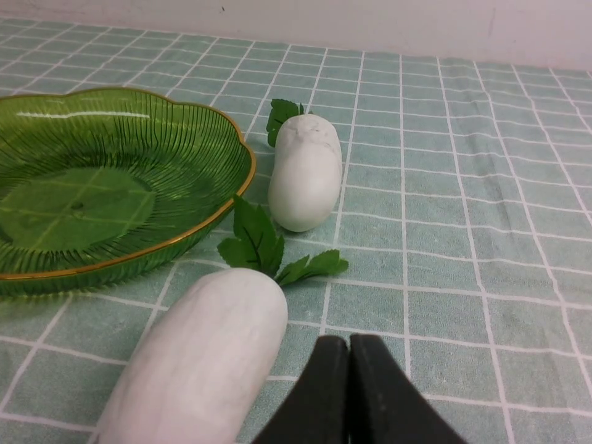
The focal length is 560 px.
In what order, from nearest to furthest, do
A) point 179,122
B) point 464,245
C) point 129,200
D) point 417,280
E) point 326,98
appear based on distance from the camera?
point 417,280 → point 464,245 → point 129,200 → point 179,122 → point 326,98

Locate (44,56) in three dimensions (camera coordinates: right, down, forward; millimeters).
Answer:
(-289, -191, 671)

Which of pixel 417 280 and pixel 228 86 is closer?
pixel 417 280

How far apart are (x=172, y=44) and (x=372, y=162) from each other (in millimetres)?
371

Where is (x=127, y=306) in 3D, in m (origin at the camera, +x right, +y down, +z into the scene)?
(-0.096, 0.048, 0.328)

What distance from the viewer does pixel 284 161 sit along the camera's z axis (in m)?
0.382

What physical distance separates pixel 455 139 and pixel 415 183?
0.333 feet

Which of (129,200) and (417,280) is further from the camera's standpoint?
(129,200)

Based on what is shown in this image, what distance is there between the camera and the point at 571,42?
68.9 centimetres

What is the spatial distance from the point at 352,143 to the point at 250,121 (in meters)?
0.105

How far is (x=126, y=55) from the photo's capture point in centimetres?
68.6

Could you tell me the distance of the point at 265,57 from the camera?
2.301 feet

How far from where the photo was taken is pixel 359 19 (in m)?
0.721

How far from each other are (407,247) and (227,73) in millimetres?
363

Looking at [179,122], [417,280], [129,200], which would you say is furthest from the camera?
[179,122]

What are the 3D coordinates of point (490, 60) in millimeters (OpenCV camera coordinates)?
(253, -211, 720)

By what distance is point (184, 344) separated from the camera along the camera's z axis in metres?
0.241

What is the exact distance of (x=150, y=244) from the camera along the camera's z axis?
0.374 meters

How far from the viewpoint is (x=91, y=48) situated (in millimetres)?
702

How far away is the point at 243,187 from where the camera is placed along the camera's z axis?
1.215 ft

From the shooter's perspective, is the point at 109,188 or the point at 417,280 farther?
the point at 109,188

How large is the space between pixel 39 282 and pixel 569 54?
0.669m

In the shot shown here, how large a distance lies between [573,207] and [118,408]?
1.193 ft
